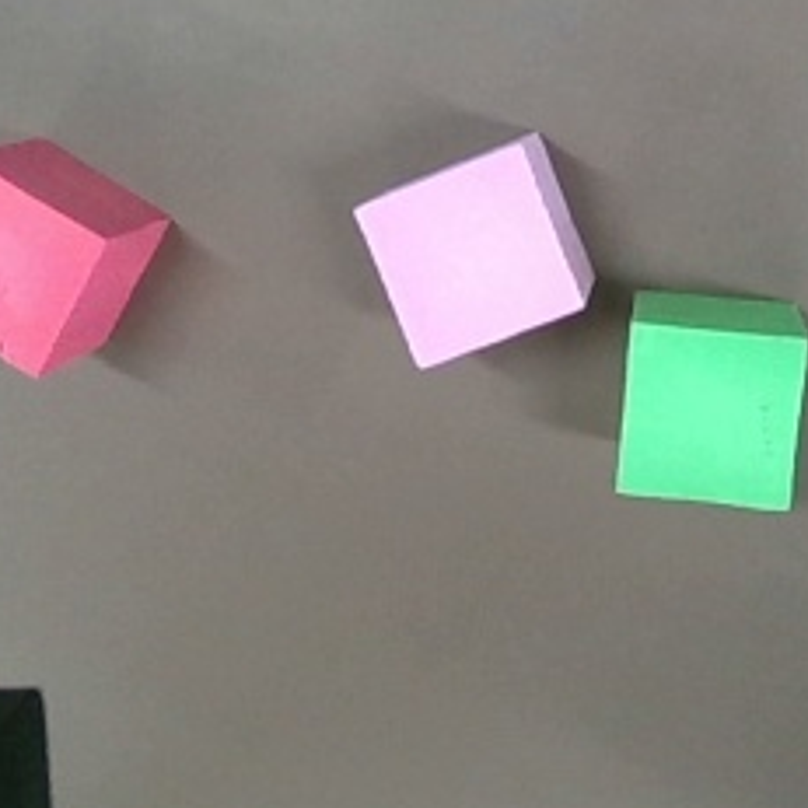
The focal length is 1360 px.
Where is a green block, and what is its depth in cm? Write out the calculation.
Position in the image: (718, 365)
Opposite edges: (628, 391), (798, 408)
Size in the image = √((798 - 628)² + (408 - 391)²) = 171 px
Actual size ≈ 5.8 cm
Depth = focal length × actual size / size in the image = 1360 × 5.8 / 171 = 46.1 cm
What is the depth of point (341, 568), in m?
0.553
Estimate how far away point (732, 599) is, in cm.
53.5
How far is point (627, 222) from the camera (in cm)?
51.4
